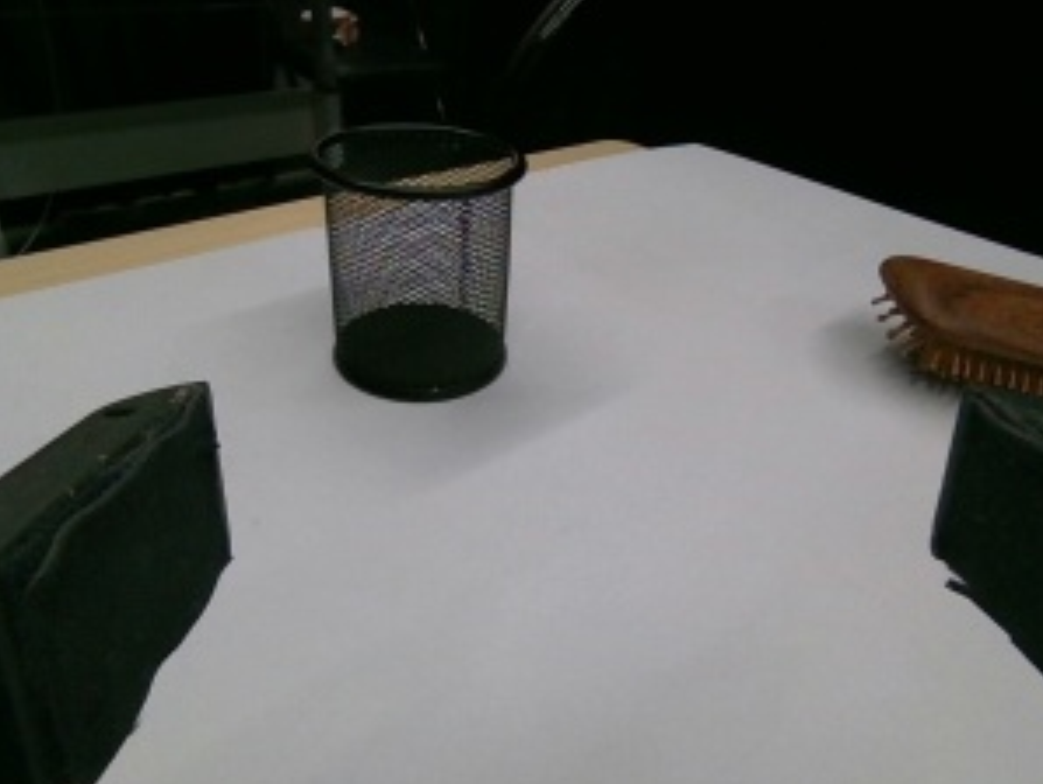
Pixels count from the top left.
To grasp the cup, the gripper must open about 3.0 inches.
Between the cup and the brush, the one more in the foreground is the cup.
The estimated length of the cup is 5.0 inches.
The brush at (1016, 323) and the cup at (421, 257) sit about 11.0 inches from each other.
